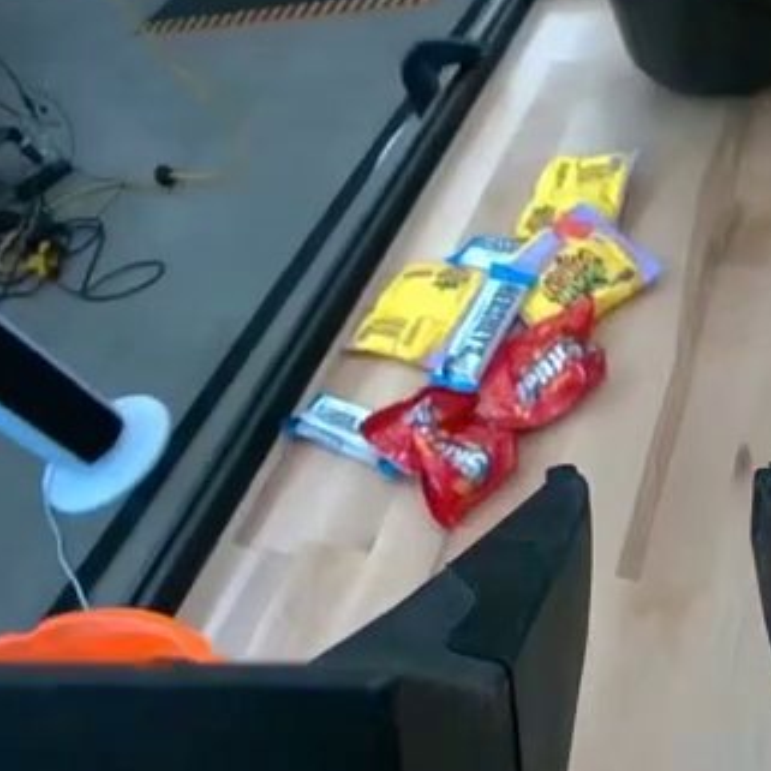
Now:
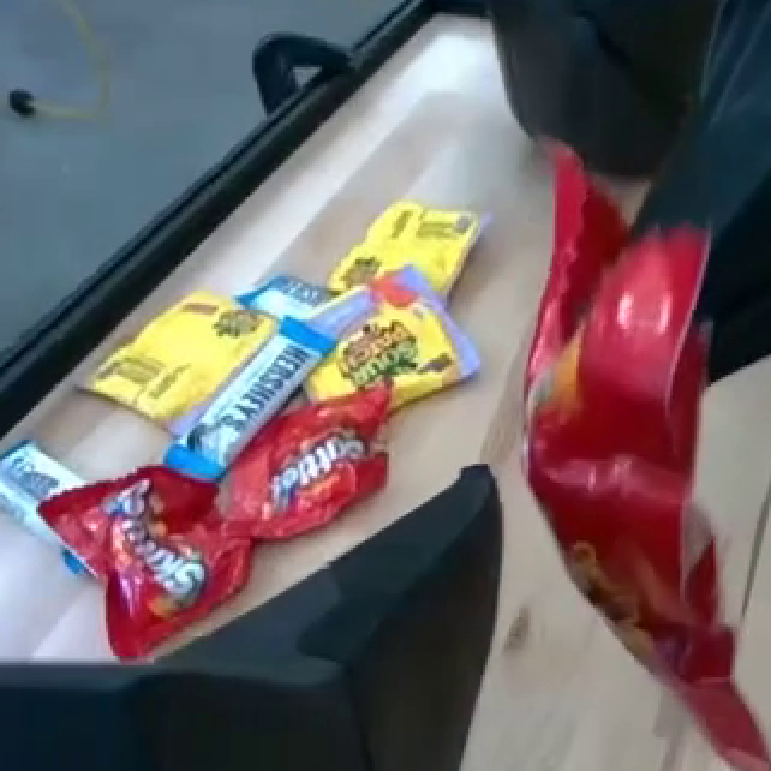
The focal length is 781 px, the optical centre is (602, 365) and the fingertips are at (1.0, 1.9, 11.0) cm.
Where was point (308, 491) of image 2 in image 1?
[548, 388]
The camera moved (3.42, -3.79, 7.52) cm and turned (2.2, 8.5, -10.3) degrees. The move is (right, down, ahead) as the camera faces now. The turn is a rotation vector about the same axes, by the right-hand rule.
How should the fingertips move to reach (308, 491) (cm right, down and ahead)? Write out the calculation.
In image 1: (548, 388)
Lens distortion: small
Corrected for the turn = (548, 388) rotated by (-2.2, -8.5, 10.3) degrees = (424, 398)
Disparity in x = 424 − 308 = 116 px
Pixels from centre = 424 − 602 = -178 px
Depth = (focal length × move right − pixels from centre × move ahead) ÷ disparity = (781 × 3.42 − (-178) × 7.52) ÷ 116 = (2671.02 − (-1338.56)) ÷ 116 = 4009.58 ÷ 116 = 34.6 cm
Right of the camera = (x − centre x) × depth ÷ focal length = (308 − 602) × 34.6 ÷ 781 = -13.0 cm
Down from the camera = (y − centre y) × depth ÷ focal length = (491 − 365) × 34.6 ÷ 781 = 5.6 cm
From the fingertips = (right, down, depth) − fingertips = (-13.0, 5.6, 34.6) − (1.0, 1.9, 11.0) = (-14.0, 3.7, 23.6) cm
Between the fingers? no
